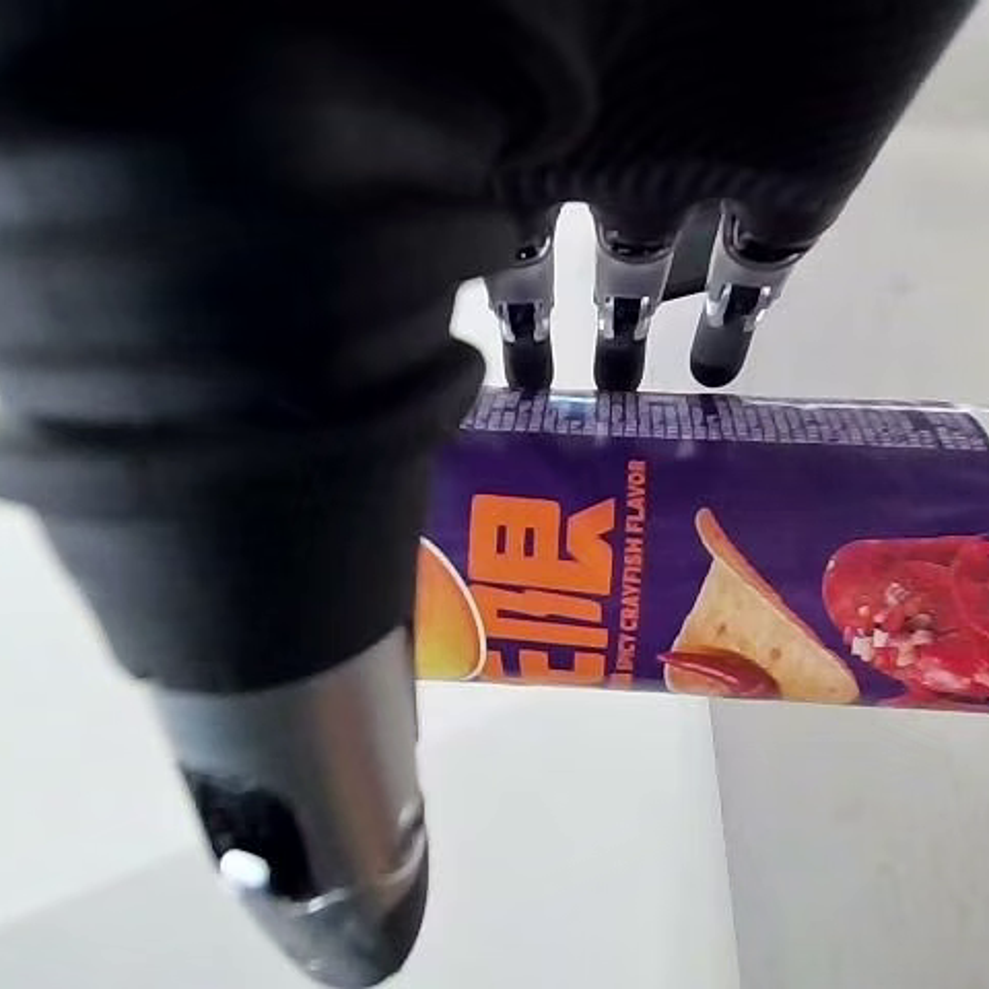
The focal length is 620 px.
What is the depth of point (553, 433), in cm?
12.6
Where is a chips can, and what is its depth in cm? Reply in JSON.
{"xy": [901, 555], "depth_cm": 11.7}
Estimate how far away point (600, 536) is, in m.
0.120
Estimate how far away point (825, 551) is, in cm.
11.8
